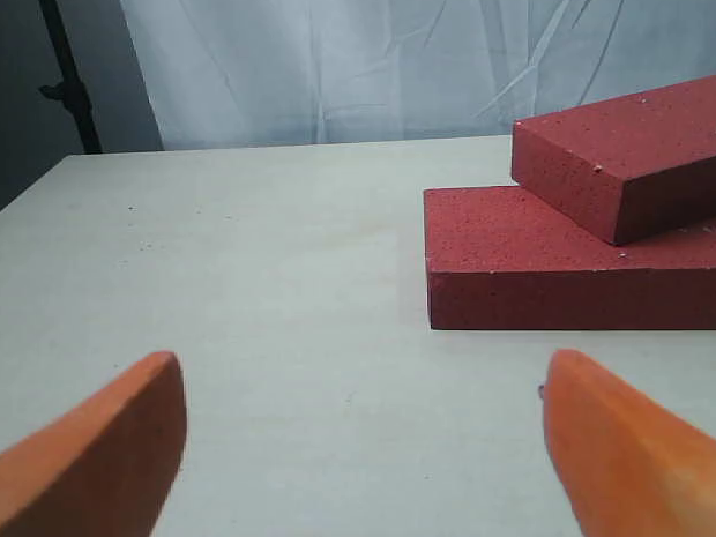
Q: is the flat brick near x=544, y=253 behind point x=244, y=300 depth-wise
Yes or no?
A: no
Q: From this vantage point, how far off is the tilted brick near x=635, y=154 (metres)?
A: 0.375 metres
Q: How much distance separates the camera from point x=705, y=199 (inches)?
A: 15.1 inches
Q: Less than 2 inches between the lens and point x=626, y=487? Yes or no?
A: no
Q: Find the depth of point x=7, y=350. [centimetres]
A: 43.2 centimetres
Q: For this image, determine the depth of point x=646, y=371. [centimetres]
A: 36.1 centimetres
